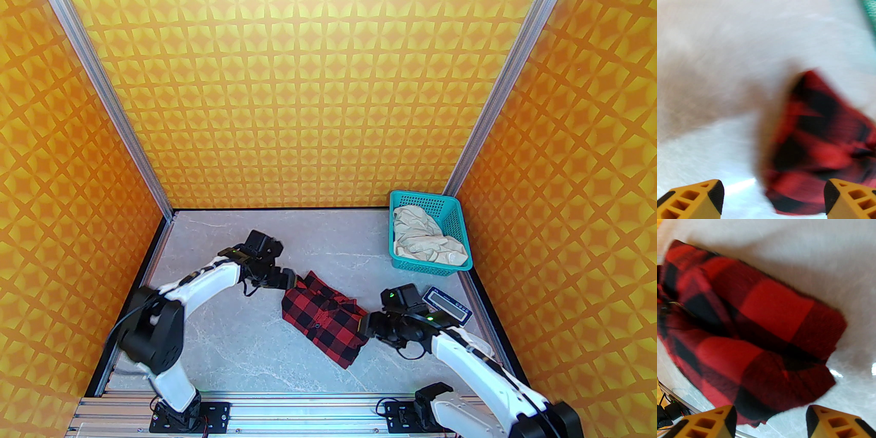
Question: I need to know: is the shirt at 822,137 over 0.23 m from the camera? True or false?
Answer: false

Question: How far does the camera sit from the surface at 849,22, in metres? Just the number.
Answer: 0.229

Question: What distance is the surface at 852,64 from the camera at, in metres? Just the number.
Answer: 0.227

